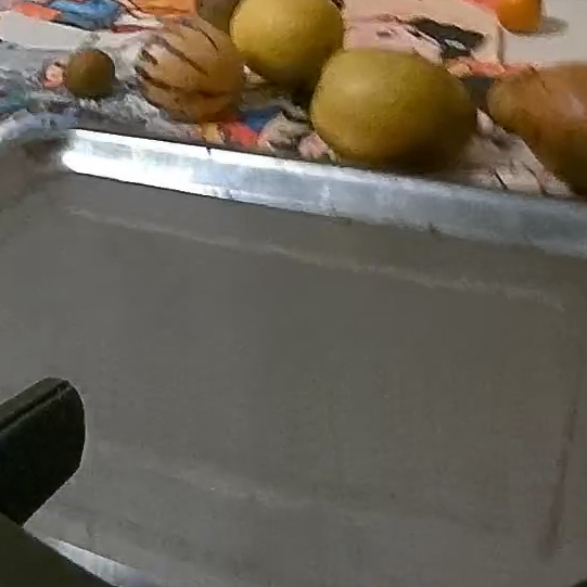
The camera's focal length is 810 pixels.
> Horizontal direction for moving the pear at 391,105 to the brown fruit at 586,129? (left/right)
right
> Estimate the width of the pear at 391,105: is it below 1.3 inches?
nope
